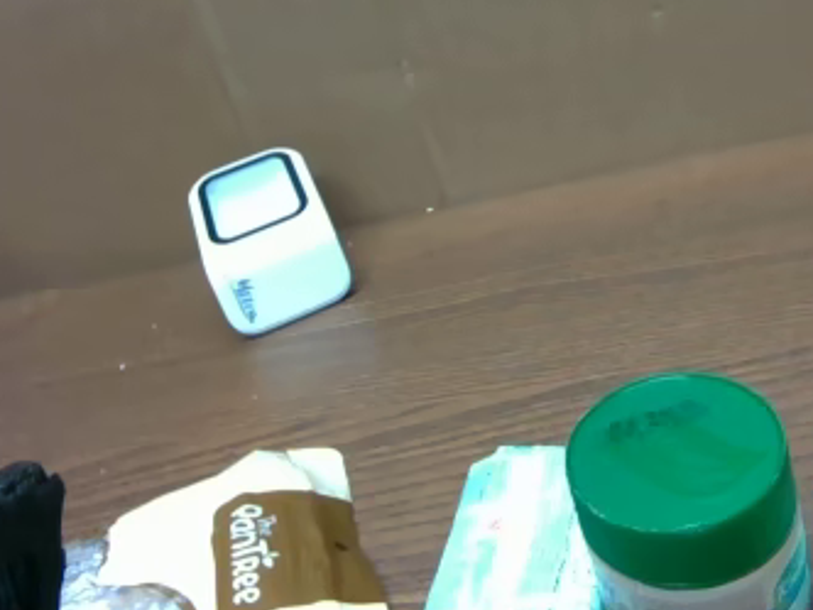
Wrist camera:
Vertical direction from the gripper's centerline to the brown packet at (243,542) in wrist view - down
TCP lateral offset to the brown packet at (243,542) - 102mm to the left
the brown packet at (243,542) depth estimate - 331mm
